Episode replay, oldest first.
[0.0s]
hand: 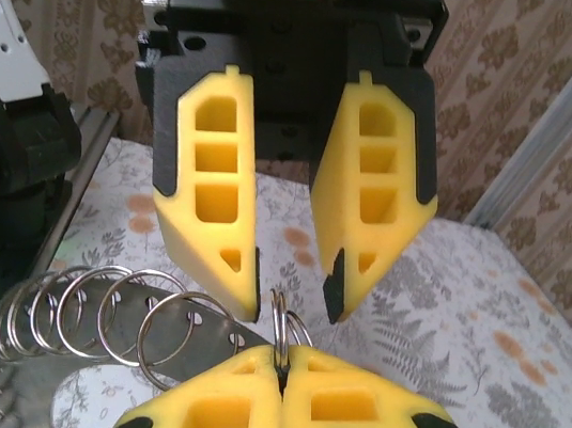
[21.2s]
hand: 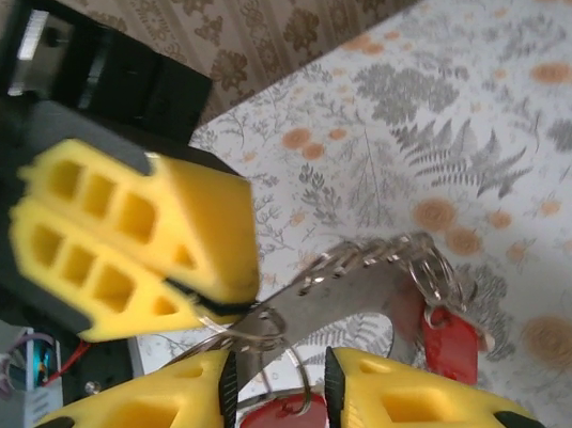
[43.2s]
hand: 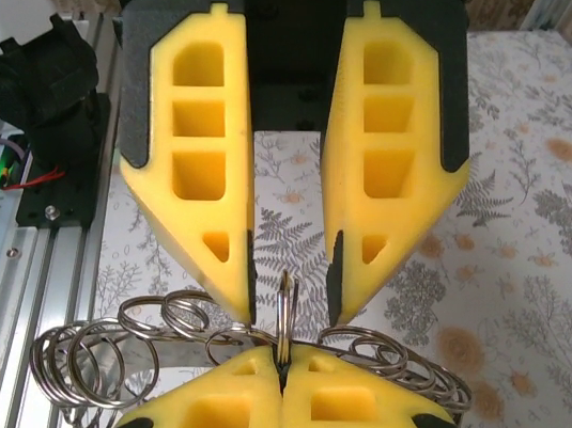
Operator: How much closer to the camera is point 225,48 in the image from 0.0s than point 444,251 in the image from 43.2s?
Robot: 0.305 m.
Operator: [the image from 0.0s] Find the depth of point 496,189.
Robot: 0.838 m.
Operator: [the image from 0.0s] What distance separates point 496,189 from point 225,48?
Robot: 0.843 m.
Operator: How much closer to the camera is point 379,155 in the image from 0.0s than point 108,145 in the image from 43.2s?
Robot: 0.359 m.
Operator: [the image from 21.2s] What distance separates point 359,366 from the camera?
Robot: 0.081 m.
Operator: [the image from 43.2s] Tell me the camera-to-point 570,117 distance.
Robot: 0.570 m.
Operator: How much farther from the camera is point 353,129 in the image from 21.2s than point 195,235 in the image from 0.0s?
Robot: 0.426 m.
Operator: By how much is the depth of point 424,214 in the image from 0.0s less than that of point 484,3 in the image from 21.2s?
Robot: 0.501 m.
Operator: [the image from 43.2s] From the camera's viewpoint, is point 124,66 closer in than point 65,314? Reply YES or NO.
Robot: YES.
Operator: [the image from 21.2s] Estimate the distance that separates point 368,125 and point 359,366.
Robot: 0.472 m.
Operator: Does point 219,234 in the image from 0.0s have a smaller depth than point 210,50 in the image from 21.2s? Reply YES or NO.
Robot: YES.
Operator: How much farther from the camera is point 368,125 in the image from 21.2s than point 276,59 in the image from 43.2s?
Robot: 0.399 m.
